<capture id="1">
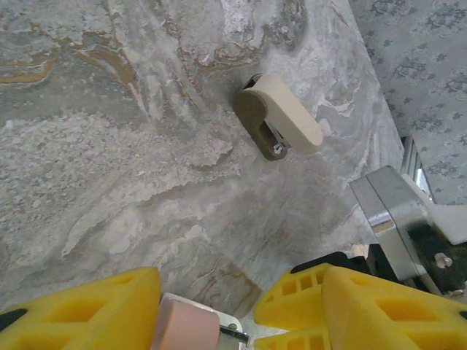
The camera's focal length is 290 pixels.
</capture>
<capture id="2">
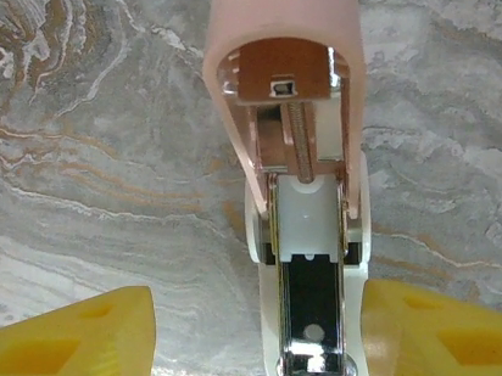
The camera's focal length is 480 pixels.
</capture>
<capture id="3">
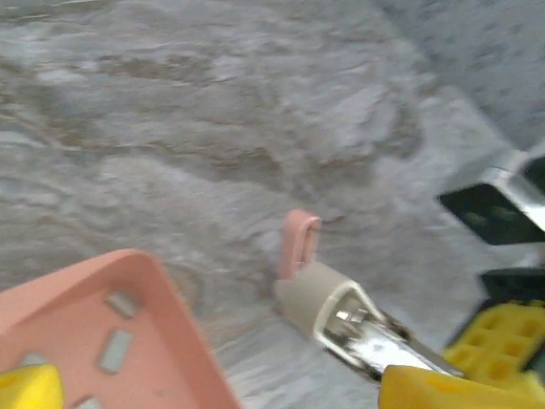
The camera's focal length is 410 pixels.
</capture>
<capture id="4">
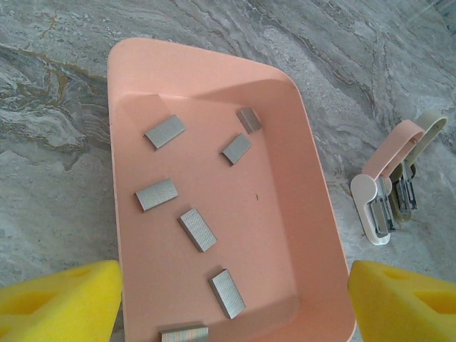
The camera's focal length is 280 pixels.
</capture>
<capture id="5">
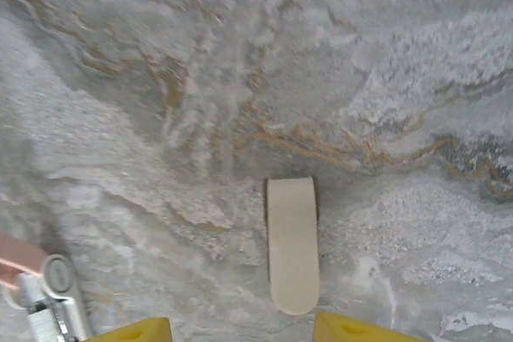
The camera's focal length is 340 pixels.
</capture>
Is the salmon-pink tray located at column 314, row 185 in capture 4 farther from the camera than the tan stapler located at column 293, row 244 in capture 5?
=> yes
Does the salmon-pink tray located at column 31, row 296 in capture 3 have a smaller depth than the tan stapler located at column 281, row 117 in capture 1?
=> no
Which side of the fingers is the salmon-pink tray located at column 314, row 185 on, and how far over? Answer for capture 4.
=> right by 5.4 cm
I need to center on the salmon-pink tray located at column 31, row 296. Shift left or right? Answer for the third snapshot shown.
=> left
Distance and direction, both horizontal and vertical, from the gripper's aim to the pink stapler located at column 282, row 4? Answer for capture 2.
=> right by 0.3 cm / up by 6.0 cm
